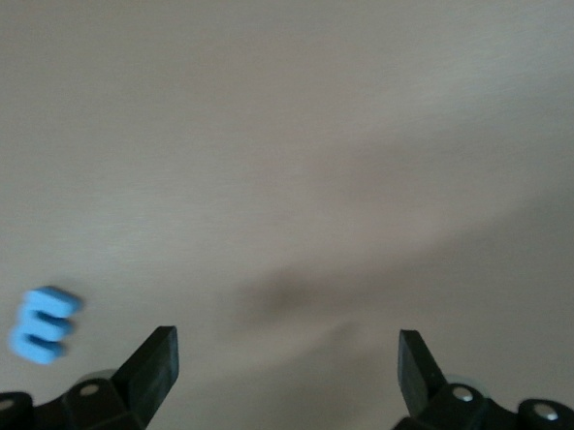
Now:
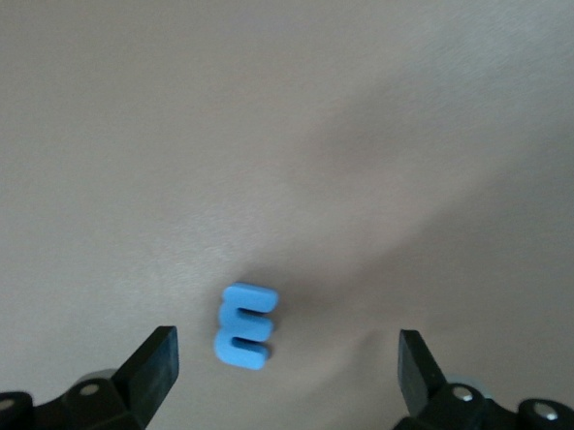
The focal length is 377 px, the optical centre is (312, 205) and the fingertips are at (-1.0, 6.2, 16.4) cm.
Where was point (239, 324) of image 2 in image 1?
[34, 323]
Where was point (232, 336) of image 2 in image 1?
[26, 332]
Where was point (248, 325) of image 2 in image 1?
[41, 325]
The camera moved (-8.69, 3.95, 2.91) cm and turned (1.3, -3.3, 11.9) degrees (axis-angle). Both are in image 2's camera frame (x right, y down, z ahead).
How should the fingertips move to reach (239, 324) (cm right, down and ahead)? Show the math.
In image 1: (34, 323)
Lens distortion: small
Corrected for the turn = (34, 323) rotated by (-1.3, 3.3, -11.9) degrees = (94, 379)
Shift in x = 94 − 239 = -145 px
Pixels from centre = 94 − 312 = -218 px
Depth = (focal length × move right − pixels from centre × move ahead) / shift = (377 × (-8.69) − (-218) × 2.91) / (-145) = (-3276.13 − (-634.38)) / (-145) = -2641.75 / (-145) = 18.2 cm
Right of the camera = (x − centre x) × depth / focal length = (239 − 312) × 18.2 / 377 = -3.5 cm
Down from the camera = (y − centre y) × depth / focal length = (324 − 205) × 18.2 / 377 = 5.7 cm
Offset = (right, down, depth) − fingertips = (-3.5, 5.7, 18.2) − (-1.0, 6.2, 16.4) = (-2.5, -0.5, 1.8) cm
If I closed now, would that point be between the fingertips? no
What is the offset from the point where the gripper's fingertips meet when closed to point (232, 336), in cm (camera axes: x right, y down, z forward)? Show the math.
In image 1: (26, 332)
Lens distortion: small
Corrected for the turn = (26, 332) rotated by (-1.3, 3.3, -11.9) degrees = (88, 389)
Shift in x = 88 − 232 = -144 px
Pixels from centre = 88 − 312 = -224 px
Depth = (focal length × move right − pixels from centre × move ahead) / shift = (377 × (-8.69) − (-224) × 2.91) / (-144) = (-3276.13 − (-651.84)) / (-144) = -2624.29 / (-144) = 18.2 cm
Right of the camera = (x − centre x) × depth / focal length = (232 − 312) × 18.2 / 377 = -3.9 cm
Down from the camera = (y − centre y) × depth / focal length = (336 − 205) × 18.2 / 377 = 6.3 cm
Offset = (right, down, depth) − fingertips = (-3.9, 6.3, 18.2) − (-1.0, 6.2, 16.4) = (-2.9, 0.1, 1.8) cm
If I closed now, would that point be between the fingertips? no
